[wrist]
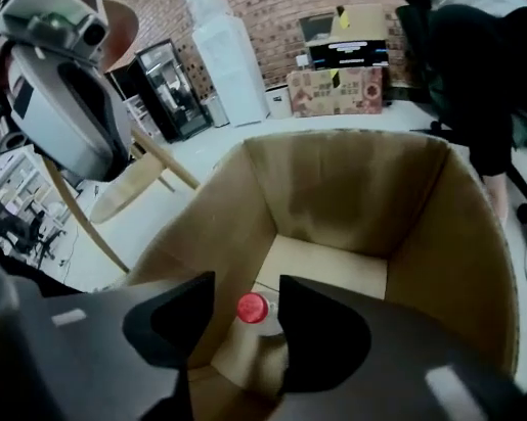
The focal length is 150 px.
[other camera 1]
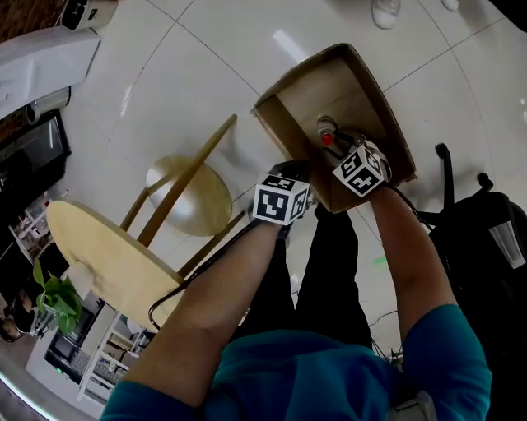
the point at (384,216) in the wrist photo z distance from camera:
244 mm.
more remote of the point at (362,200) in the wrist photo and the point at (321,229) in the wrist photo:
The point at (321,229) in the wrist photo.
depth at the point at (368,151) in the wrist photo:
185 mm.
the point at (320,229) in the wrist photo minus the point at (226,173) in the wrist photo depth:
106 mm.
